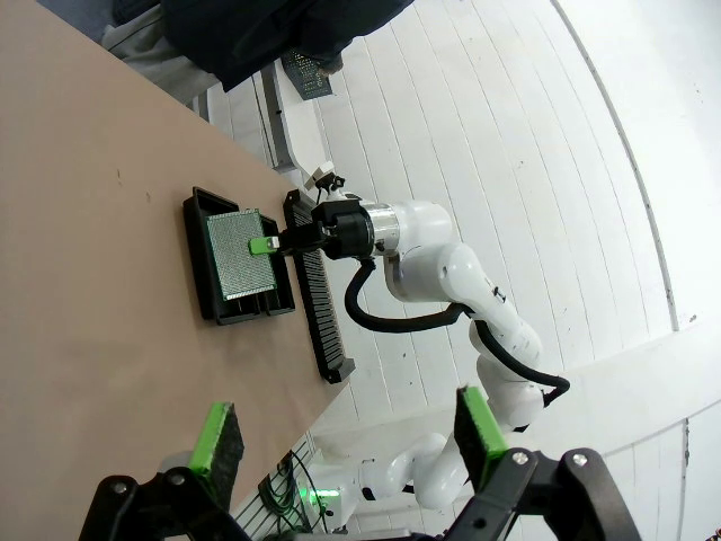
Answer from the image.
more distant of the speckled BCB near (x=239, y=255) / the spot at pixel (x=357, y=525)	spot at pixel (x=357, y=525)
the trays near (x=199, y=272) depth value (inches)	20
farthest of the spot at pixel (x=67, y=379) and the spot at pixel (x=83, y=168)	spot at pixel (x=83, y=168)
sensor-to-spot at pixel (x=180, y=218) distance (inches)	20
